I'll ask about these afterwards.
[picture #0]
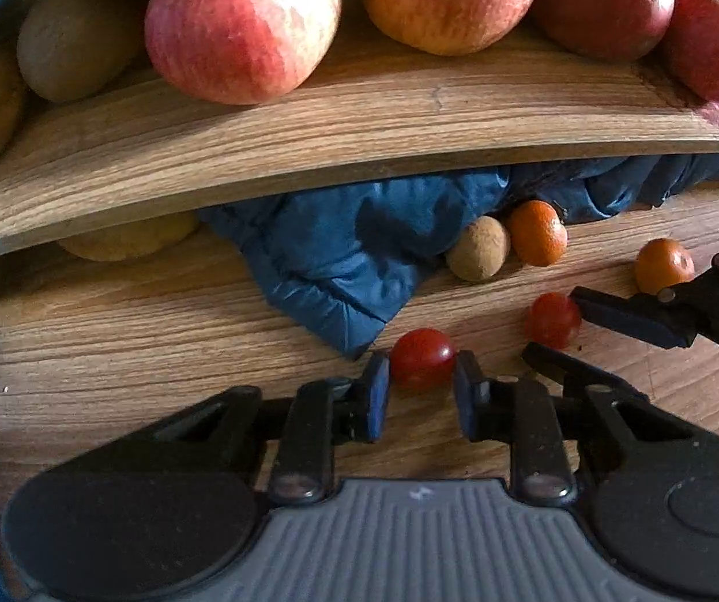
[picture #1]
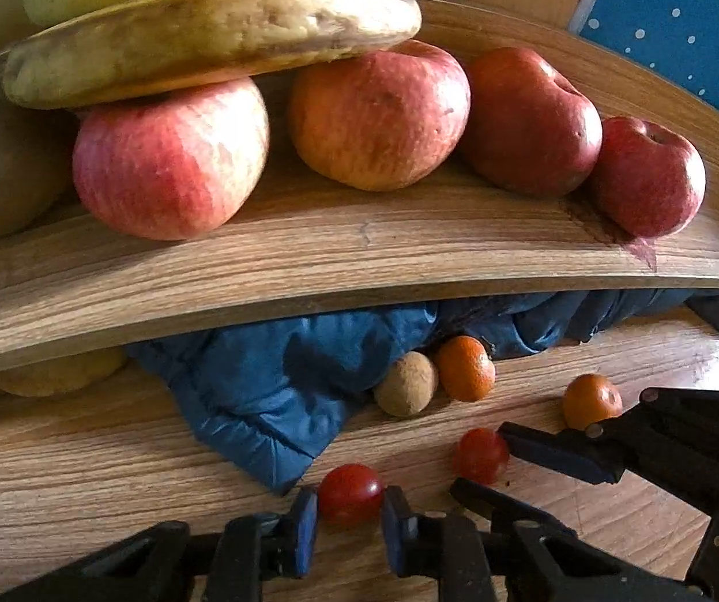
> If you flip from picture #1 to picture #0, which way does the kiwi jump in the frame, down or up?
Up.
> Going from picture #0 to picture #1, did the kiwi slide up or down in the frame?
Down.
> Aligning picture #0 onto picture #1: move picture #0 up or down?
Down.
